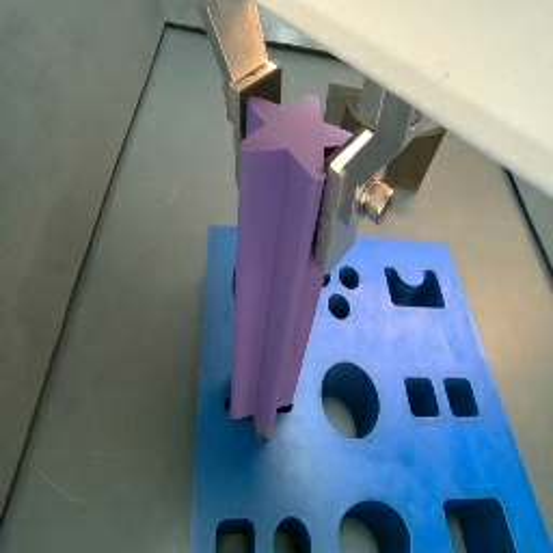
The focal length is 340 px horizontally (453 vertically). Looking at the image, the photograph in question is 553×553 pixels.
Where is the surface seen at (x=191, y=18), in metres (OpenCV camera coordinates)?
(-0.126, -0.314, 0.539)

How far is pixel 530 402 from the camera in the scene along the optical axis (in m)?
0.318

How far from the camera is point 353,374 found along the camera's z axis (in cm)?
26.2

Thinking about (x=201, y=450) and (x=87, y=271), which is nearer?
(x=201, y=450)

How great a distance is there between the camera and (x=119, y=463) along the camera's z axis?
0.249m

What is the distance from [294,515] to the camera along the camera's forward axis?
204 millimetres

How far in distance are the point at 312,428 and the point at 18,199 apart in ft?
0.892

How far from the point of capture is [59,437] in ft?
0.824

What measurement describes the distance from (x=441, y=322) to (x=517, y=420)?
11.0cm

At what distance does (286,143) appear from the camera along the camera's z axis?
0.387ft

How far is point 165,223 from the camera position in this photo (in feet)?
1.173

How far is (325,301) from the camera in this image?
277mm

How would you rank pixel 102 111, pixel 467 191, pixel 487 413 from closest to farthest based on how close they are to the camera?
pixel 487 413 < pixel 102 111 < pixel 467 191

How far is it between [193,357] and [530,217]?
445 mm

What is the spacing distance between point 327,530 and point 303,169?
16.9 centimetres

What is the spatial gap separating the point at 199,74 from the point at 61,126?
22.4 centimetres

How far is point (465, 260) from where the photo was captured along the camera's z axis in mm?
392

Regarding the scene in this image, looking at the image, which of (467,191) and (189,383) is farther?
(467,191)

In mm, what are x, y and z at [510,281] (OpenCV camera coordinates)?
(278, 3, 386)

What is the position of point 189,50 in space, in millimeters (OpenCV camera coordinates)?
(-125, -265, 520)

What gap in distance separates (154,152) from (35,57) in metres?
0.128

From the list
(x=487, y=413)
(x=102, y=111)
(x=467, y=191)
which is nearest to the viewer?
(x=487, y=413)

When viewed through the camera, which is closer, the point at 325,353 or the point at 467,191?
the point at 325,353
